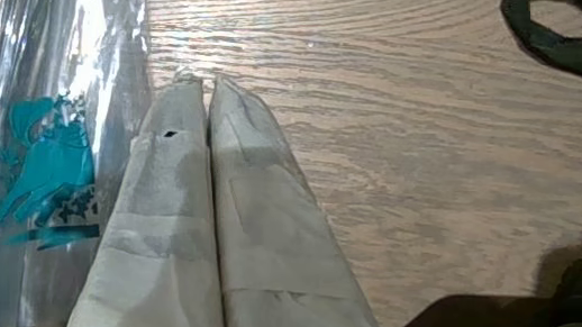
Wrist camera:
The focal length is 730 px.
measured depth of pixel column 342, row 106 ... 58.5 centimetres
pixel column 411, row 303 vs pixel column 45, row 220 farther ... Pixel column 411, row 303
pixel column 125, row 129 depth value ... 48.6 centimetres
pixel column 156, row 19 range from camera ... 55.4 centimetres
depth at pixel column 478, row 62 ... 60.1 centimetres
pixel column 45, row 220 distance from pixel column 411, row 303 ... 30.3 centimetres
